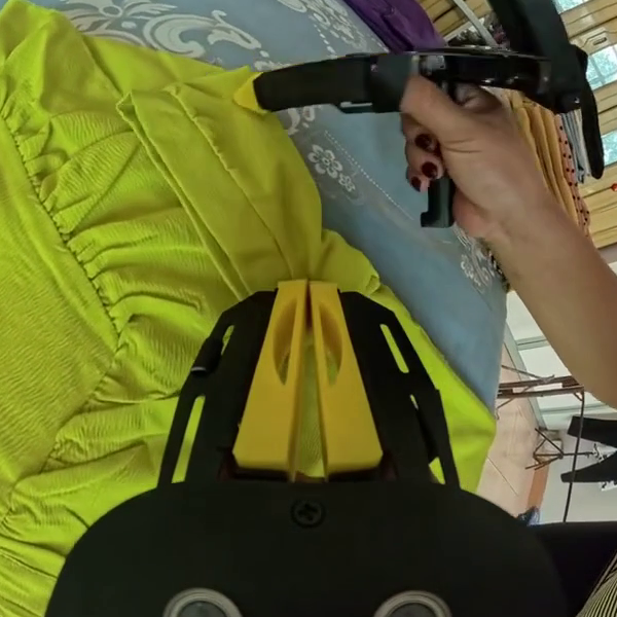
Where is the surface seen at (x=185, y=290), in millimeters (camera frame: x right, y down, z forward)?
(-65, -9, 144)

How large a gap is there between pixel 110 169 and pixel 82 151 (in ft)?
0.064

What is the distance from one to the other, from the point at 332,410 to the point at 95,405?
112mm

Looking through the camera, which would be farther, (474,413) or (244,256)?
(474,413)

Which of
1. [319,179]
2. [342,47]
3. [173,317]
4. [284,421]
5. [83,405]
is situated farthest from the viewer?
[342,47]

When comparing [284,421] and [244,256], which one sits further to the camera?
[244,256]

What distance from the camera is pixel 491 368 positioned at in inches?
14.40

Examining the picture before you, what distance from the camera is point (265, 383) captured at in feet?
0.263

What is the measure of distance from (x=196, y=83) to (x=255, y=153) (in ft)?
0.225

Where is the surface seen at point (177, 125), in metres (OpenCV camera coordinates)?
(-0.077, -0.105, 0.137)

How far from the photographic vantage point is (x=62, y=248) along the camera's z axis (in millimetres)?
107

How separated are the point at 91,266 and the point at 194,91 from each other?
128mm

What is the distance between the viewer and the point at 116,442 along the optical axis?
0.362ft

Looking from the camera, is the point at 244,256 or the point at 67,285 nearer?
the point at 67,285

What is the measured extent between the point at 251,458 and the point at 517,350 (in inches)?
109.60

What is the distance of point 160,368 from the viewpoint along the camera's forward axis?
13.0 centimetres

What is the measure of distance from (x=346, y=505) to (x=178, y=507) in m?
0.034

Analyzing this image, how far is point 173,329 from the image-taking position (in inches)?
5.46

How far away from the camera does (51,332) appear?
102 millimetres

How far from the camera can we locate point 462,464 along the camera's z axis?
10.47 inches

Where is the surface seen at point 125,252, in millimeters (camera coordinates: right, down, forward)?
(-91, -27, 126)

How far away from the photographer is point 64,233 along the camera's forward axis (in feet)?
0.352

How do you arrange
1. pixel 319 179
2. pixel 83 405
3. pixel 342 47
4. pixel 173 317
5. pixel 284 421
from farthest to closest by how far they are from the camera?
1. pixel 342 47
2. pixel 319 179
3. pixel 173 317
4. pixel 83 405
5. pixel 284 421
